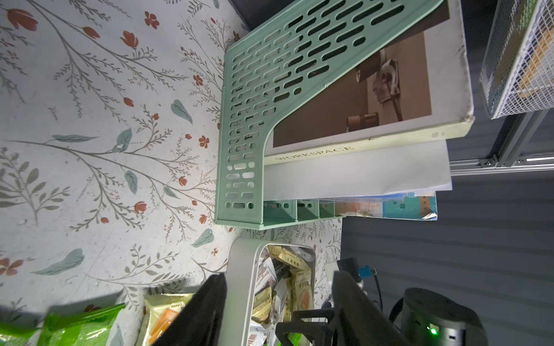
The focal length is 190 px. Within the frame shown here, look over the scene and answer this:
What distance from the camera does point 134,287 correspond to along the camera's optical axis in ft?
0.65

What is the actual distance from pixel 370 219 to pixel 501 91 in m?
0.54

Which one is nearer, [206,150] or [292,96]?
[292,96]

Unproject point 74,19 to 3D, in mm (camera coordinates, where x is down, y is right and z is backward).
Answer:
(-130, -183, -175)

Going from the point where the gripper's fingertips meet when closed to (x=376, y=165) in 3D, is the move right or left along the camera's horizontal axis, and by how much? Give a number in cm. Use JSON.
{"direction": "right", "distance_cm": 10.1}

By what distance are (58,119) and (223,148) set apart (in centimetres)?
16.4

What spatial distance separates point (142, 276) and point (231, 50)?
308 mm

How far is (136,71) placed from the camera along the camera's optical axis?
0.696 feet

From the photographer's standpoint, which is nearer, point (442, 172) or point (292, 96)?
point (442, 172)

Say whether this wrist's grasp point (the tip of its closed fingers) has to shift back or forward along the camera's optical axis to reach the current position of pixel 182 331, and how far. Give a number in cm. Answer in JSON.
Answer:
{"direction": "back", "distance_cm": 3.5}

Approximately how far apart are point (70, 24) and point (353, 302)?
0.29 m

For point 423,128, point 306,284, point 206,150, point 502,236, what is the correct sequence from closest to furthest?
point 423,128 → point 206,150 → point 306,284 → point 502,236

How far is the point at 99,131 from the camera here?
18.4cm

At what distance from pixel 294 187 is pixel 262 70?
15.1 cm

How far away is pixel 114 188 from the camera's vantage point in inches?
7.49

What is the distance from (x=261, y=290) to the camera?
30.4cm

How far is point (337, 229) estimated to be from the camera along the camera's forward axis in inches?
26.32

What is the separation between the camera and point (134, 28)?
214 millimetres

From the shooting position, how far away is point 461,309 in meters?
0.23

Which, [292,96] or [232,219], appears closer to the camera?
[292,96]

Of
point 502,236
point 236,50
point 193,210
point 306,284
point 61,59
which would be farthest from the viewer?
point 502,236

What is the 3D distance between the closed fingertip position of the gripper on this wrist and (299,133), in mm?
151

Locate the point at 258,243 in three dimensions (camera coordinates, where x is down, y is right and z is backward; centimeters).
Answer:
(9.6, -2.6, -28.4)

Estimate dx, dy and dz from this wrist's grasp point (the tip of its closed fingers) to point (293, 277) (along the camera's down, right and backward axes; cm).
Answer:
(13.6, 3.3, -27.5)

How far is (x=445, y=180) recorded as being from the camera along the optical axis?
15.4cm

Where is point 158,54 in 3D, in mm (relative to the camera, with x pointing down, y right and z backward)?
(-133, -141, -232)

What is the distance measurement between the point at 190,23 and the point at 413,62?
0.915 feet
